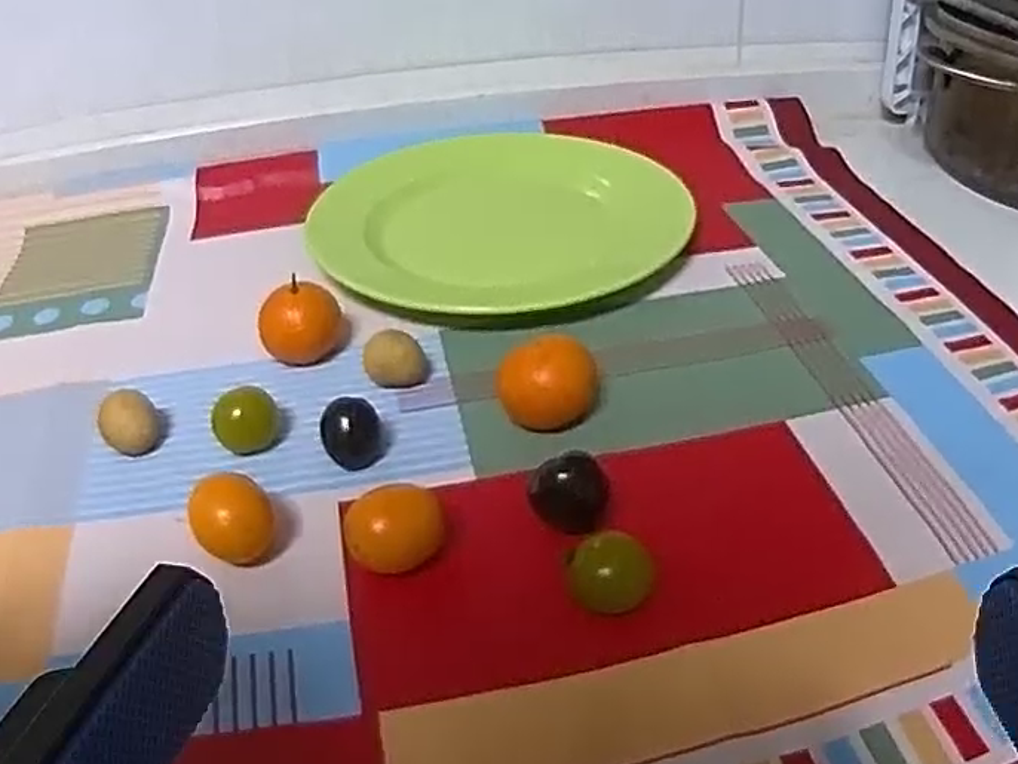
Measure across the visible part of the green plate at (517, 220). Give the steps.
Real size ~ 21.6 cm
Opposite edges: (306, 244), (693, 205)
Size in pixels = sqrt((693 - 306)**2 + (244 - 205)**2) = 389 px
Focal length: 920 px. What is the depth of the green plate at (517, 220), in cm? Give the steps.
Distance = focal length * real size / size in pixels = 920 * 21.6 / 389 = 51.1 cm
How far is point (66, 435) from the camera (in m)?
0.361
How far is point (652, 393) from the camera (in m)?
0.399
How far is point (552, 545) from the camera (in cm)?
32.2
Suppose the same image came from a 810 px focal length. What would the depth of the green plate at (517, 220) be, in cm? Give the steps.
Distance = focal length * real size / size in pixels = 810 * 21.6 / 389 = 45.0 cm
